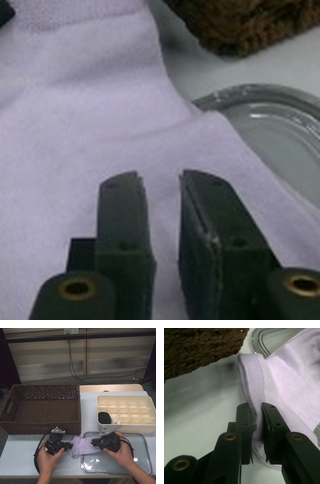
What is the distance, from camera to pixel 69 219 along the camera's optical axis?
0.348 ft

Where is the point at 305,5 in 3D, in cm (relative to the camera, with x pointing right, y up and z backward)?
(5.0, 5.3, -17.2)

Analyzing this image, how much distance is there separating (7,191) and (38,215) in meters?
0.012

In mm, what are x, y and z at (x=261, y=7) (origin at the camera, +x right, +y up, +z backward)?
(33, 50, -163)

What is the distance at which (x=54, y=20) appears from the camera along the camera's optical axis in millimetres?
139

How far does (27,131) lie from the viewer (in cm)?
12.5

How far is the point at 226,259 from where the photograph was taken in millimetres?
68

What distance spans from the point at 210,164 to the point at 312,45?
9.1cm

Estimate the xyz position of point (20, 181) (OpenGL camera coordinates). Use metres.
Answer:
(-0.034, -0.005, -0.115)

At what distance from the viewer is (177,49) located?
0.591ft

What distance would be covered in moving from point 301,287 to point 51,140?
7.7 centimetres

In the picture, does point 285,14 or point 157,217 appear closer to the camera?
point 157,217

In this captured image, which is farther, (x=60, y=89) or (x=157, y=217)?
(x=60, y=89)

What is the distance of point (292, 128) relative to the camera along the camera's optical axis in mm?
159

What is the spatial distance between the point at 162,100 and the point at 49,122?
31 mm

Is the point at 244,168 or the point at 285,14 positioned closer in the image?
the point at 244,168

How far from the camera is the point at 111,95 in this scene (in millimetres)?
134

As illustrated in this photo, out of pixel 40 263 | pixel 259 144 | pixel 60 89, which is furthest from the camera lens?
pixel 259 144

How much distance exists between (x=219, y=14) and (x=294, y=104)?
0.126 feet

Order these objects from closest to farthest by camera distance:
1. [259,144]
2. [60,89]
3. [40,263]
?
[40,263] → [60,89] → [259,144]

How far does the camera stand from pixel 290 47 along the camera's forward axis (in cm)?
18.0

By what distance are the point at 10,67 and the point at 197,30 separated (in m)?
0.072

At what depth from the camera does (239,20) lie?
0.161 meters
